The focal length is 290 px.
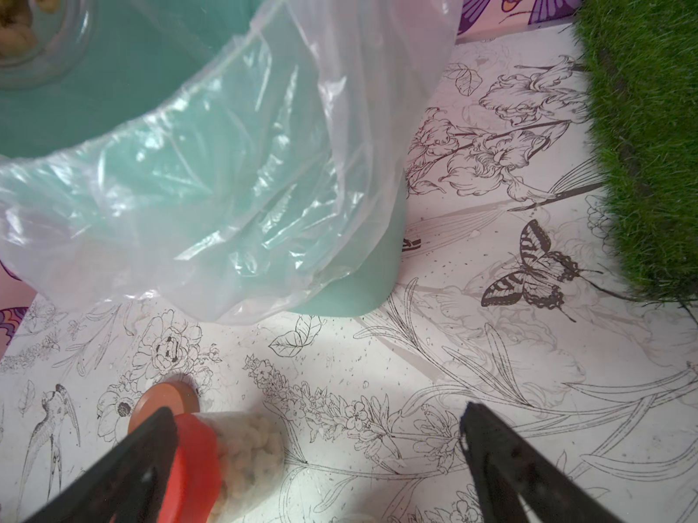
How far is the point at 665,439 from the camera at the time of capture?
222 millimetres

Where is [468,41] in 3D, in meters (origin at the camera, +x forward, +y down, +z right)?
(0.416, -0.281, 0.159)

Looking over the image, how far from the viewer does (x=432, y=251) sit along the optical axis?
31.1cm

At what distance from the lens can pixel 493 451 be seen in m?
0.085

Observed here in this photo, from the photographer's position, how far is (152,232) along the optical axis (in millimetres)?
87

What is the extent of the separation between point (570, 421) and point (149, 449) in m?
0.276

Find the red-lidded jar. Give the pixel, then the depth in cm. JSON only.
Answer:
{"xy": [233, 452], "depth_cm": 20.8}

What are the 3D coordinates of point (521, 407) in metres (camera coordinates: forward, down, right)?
(0.247, 0.106, 0.132)

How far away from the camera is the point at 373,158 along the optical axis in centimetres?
9.7

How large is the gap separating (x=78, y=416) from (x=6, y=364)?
22.6 cm

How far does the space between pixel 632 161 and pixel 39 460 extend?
71.5 centimetres

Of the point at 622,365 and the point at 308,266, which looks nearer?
the point at 308,266

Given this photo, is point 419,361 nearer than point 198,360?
Yes

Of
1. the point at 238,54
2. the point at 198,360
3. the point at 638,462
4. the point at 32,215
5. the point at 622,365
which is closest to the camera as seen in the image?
the point at 238,54

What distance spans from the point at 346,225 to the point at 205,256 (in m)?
0.054

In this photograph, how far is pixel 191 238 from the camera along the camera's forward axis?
97 millimetres

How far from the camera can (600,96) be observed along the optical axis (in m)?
0.305

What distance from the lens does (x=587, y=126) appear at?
31.6cm

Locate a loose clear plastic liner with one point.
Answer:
[224, 181]
